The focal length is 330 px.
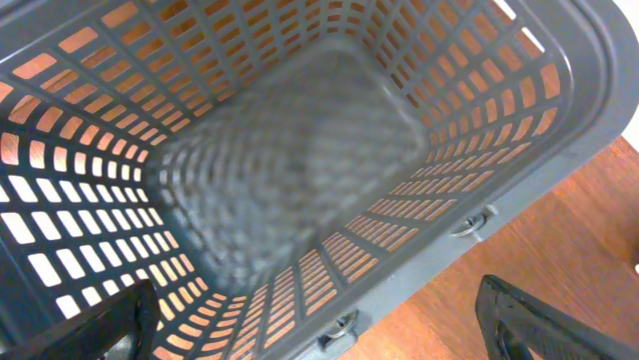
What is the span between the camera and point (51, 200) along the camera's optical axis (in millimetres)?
275

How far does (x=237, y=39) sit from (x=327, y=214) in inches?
9.58

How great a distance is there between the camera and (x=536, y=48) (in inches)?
10.13

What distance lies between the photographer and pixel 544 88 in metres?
0.26

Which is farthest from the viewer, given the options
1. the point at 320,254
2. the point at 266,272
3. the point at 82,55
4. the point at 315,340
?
the point at 266,272

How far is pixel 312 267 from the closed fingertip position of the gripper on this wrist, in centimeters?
24.8

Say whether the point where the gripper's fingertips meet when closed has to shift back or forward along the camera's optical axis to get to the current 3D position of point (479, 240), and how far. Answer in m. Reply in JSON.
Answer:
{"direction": "forward", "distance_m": 0.099}

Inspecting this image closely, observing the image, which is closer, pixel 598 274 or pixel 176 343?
pixel 176 343

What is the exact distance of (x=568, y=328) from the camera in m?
0.06

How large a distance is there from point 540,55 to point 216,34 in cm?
29.4

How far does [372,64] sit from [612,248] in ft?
1.49

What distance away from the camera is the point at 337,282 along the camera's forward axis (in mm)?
237

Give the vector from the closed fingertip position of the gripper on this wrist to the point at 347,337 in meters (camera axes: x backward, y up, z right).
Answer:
(-0.090, -0.056, 0.016)

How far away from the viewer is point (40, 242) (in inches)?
9.45

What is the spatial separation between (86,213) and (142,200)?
0.10 m

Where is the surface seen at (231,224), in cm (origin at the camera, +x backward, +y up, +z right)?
(-43.7, -5.9, -12.1)

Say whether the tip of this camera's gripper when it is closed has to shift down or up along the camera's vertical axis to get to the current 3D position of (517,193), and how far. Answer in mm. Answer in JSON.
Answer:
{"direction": "up", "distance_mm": 26}

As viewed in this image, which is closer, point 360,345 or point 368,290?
point 368,290

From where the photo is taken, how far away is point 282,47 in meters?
0.42

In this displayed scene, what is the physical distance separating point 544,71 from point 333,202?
275 millimetres

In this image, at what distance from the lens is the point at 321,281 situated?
267mm

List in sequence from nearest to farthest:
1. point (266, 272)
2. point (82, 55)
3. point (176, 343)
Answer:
point (82, 55) → point (176, 343) → point (266, 272)

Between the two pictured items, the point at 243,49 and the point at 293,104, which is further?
the point at 293,104

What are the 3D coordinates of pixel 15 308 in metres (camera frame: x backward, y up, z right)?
(-0.197, -0.078, -0.187)

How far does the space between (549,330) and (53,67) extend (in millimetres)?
335

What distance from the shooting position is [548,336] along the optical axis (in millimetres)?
67

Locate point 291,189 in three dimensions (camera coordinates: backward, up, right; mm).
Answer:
(-447, -12, -41)
